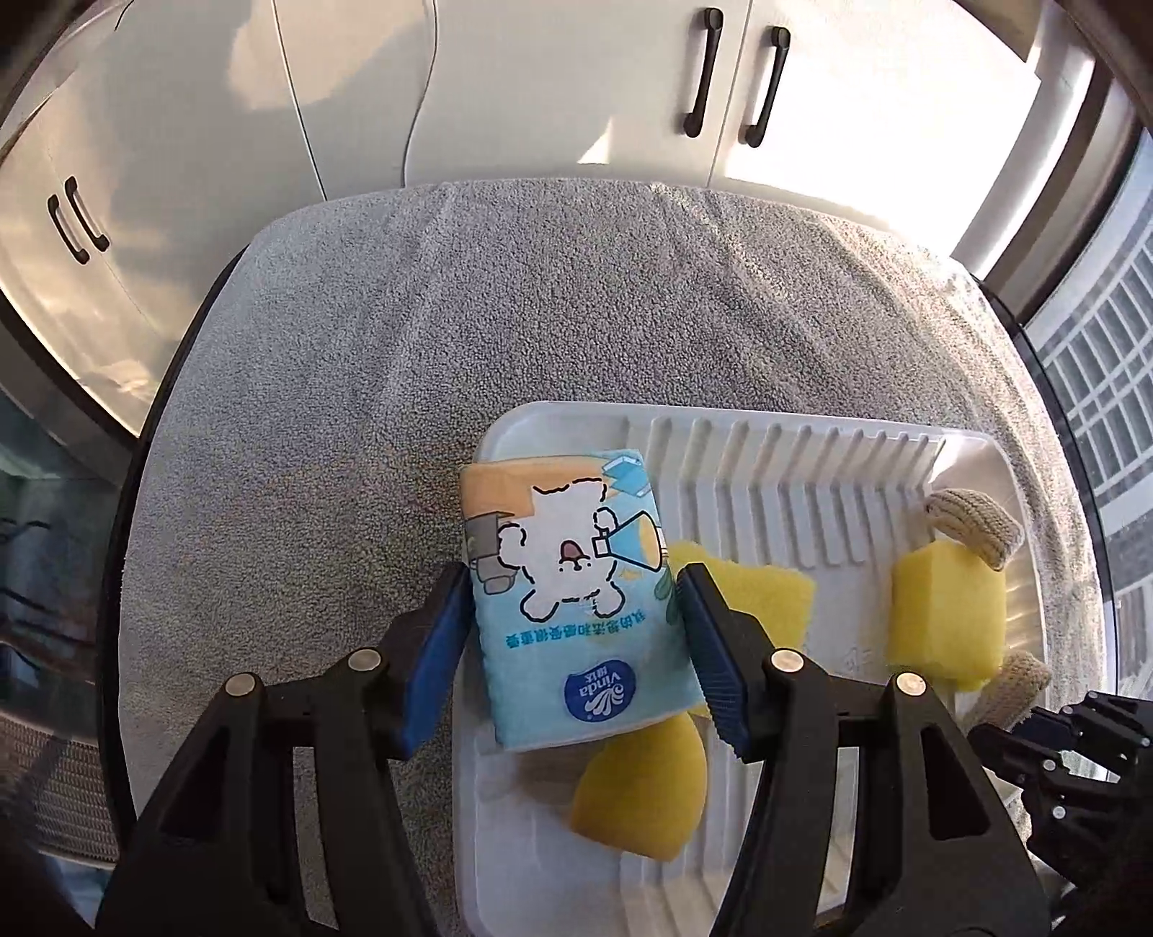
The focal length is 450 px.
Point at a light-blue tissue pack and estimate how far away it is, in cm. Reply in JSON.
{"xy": [582, 632], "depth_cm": 10.0}
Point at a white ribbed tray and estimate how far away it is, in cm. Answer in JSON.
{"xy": [822, 496], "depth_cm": 17.5}
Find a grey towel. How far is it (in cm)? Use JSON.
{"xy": [354, 362], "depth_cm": 19.9}
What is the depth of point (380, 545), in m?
0.16
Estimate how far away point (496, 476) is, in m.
0.11
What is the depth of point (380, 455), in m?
0.18
